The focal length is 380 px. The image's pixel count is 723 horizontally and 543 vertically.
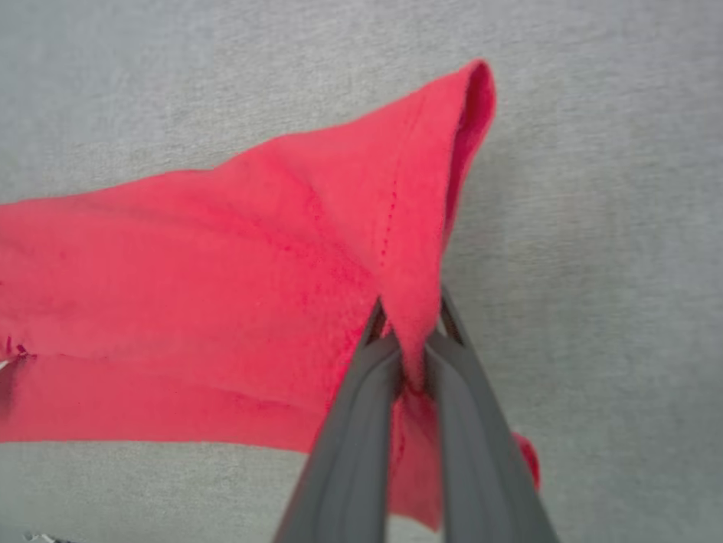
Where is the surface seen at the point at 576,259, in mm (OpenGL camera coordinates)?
(91, 5, -149)

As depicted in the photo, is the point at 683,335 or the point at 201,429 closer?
the point at 683,335

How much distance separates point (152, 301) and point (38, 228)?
0.325 feet

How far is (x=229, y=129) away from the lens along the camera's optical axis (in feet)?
0.688

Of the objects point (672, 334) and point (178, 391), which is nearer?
point (672, 334)

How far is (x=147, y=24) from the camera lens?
24.6cm

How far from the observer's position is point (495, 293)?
16.0 cm

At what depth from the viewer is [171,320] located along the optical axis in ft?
0.694

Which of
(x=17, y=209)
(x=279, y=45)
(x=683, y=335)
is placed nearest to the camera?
(x=683, y=335)

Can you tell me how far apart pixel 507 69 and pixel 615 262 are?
9.9cm

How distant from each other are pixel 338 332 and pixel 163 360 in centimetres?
10.8

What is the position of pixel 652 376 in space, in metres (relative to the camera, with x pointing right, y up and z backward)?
(0.118, -0.043, -0.138)

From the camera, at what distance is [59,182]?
255mm

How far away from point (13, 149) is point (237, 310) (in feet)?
0.735

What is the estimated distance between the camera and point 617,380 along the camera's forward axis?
14.3cm

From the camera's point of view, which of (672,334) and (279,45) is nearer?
(672,334)

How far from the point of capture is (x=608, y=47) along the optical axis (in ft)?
0.491

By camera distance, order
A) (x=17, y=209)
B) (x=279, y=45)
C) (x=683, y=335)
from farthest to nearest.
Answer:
(x=17, y=209), (x=279, y=45), (x=683, y=335)

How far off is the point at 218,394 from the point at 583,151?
215 mm

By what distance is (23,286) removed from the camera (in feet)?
0.840

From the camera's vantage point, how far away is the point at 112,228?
0.741 ft

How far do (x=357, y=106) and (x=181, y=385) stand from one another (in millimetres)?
175

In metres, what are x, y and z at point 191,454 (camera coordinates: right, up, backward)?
(-0.093, -0.100, -0.217)
